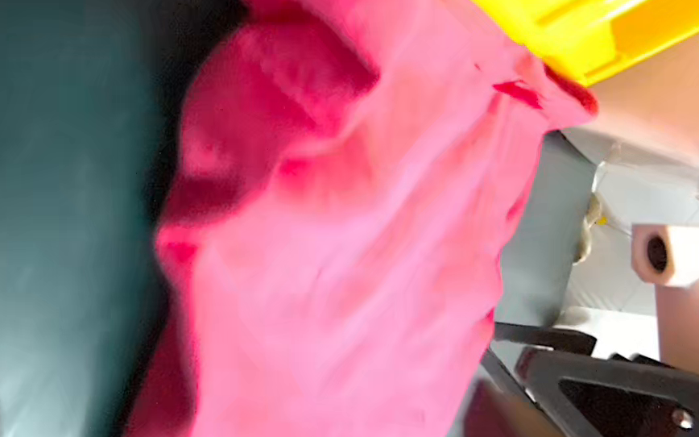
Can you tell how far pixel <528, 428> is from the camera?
About 10 cm
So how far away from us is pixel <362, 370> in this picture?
About 21 cm
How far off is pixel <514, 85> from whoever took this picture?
About 23 cm
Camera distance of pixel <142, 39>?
About 9 cm
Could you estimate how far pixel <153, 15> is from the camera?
About 9 cm
